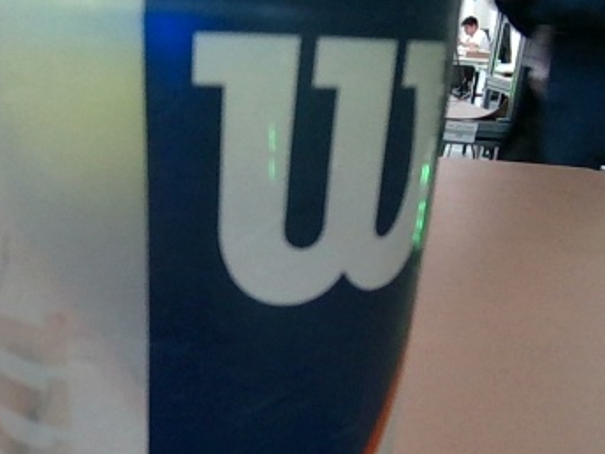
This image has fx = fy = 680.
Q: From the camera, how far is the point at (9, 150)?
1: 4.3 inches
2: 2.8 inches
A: 2
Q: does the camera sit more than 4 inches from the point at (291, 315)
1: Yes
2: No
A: 2
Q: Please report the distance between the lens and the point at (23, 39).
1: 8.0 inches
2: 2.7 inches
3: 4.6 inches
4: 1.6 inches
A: 2
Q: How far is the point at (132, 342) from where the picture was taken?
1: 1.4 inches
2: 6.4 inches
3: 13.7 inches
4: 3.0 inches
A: 4
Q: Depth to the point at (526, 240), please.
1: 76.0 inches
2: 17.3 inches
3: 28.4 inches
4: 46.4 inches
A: 3
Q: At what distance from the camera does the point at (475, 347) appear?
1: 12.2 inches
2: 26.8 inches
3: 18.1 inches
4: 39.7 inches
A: 3
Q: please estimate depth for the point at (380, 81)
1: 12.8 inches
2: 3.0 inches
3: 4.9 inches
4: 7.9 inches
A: 2
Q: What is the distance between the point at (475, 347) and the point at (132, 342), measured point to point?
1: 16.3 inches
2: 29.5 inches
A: 1
